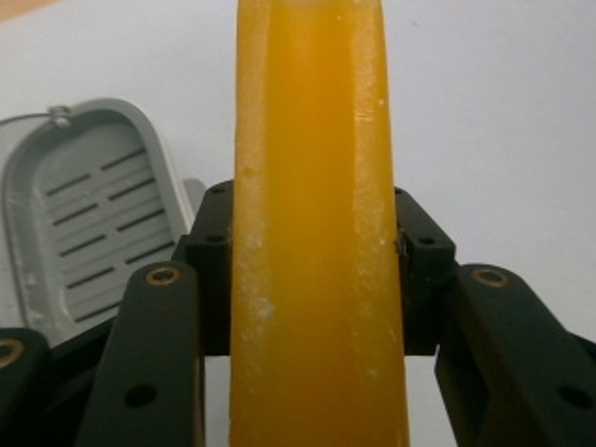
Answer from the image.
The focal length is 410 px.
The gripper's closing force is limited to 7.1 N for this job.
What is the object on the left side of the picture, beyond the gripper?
It is a grey tray-like item with a rounded end and slots in its base.

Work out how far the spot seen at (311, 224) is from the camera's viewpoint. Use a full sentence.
The camera depth at the spot seen at (311, 224) is 8.0 cm.

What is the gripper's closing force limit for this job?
7.1 N

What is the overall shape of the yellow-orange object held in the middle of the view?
It is a long, straight bar.

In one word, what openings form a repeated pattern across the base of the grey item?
Slots

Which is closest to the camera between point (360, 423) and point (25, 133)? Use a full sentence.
Of point (360, 423) and point (25, 133), the one in front from the camera's view is point (360, 423).

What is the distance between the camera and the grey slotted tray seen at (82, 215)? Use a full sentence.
The camera depth at the grey slotted tray seen at (82, 215) is 18.9 cm.

